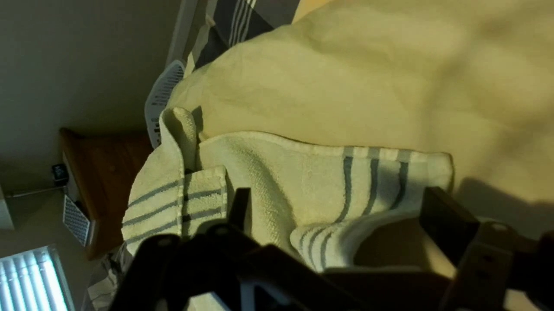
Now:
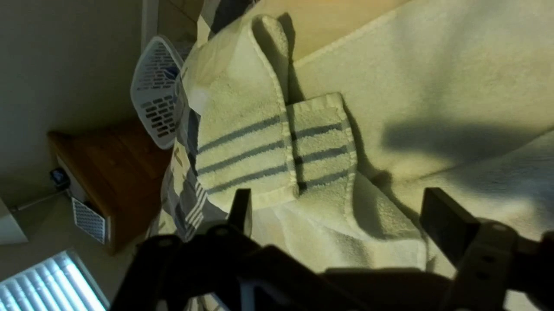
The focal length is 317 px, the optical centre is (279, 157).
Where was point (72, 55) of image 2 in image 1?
[99, 64]
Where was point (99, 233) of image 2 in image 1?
[82, 235]
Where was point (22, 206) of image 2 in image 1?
[18, 193]
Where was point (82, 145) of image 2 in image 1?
[88, 146]
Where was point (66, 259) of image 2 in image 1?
[45, 255]
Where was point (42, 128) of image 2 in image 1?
[55, 124]
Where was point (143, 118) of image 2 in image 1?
[150, 131]
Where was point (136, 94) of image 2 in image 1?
[149, 108]
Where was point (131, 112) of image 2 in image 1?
[143, 124]
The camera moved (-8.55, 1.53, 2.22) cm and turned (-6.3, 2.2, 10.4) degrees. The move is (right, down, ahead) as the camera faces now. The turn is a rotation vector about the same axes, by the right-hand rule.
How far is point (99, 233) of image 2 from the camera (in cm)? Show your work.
Match in image 1: (82, 235)
Lens distortion: small
Corrected for the turn = (82, 235) rotated by (6.3, -2.2, -10.4) degrees = (85, 235)
Disparity in x = 85 - 99 = -14 px
Pixels from centre = 85 - 279 = -194 px
Depth = (focal length × move right - pixels from centre × move ahead) / disparity = (317 × (-8.55) - (-194) × 2.22) / (-14) = (-2710.35 - (-430.68)) / (-14) = -2279.67 / (-14) = 162.8 cm
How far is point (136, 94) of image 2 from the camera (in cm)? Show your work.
Match in image 1: (149, 108)
Lens distortion: small
Corrected for the turn = (149, 108) rotated by (6.3, -2.2, -10.4) degrees = (122, 97)
Disparity in x = 122 - 136 = -14 px
Pixels from centre = 122 - 279 = -157 px
Depth = (focal length × move right - pixels from centre × move ahead) / disparity = (317 × (-8.55) - (-157) × 2.22) / (-14) = (-2710.35 - (-348.54)) / (-14) = -2361.81 / (-14) = 168.7 cm
